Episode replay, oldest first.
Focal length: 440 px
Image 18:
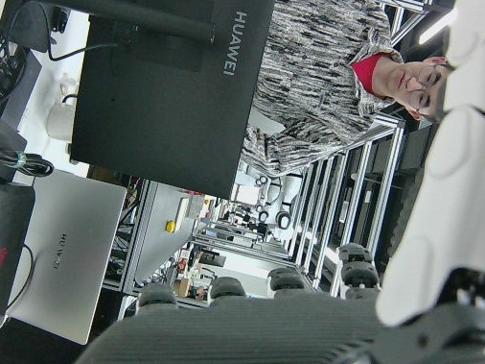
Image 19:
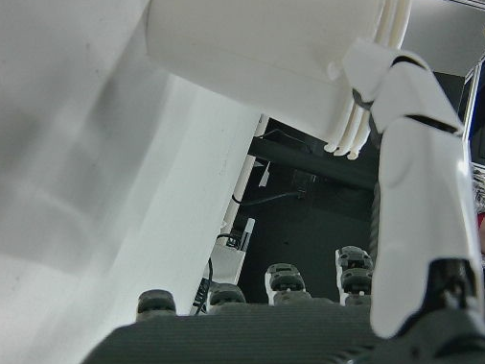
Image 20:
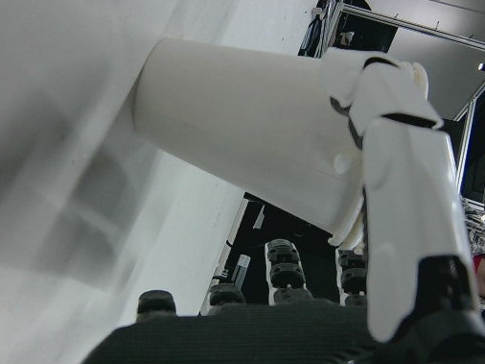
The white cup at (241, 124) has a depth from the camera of 181 mm.
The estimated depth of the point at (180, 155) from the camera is 211 mm.
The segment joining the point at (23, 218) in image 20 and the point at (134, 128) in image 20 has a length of 76 mm.
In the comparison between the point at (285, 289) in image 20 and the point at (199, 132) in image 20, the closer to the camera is the point at (285, 289) in image 20.
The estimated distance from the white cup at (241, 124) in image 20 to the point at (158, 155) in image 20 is 89 mm.
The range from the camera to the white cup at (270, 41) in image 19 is 201 mm.
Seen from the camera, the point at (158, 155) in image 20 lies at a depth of 256 mm.
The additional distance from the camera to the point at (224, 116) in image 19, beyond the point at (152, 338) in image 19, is 357 mm.
